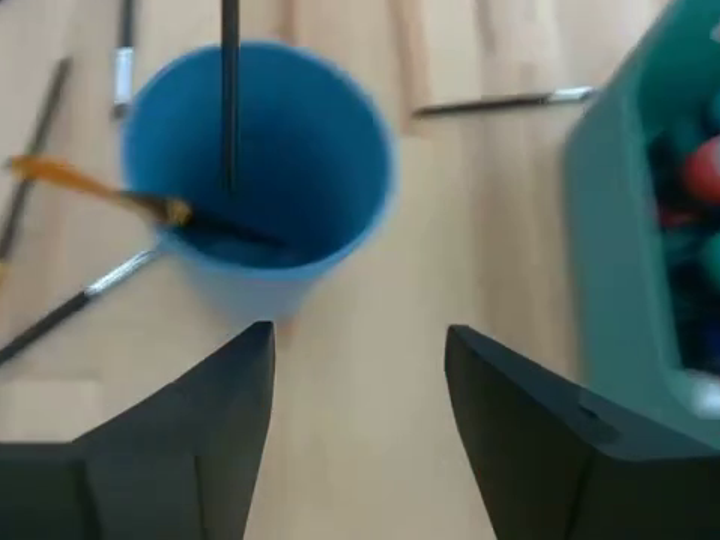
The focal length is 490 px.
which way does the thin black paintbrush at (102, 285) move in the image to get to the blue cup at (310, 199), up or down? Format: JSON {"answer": "up"}
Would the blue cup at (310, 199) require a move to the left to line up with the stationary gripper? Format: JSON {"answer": false}
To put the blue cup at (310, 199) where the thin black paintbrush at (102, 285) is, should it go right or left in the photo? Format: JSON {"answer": "left"}
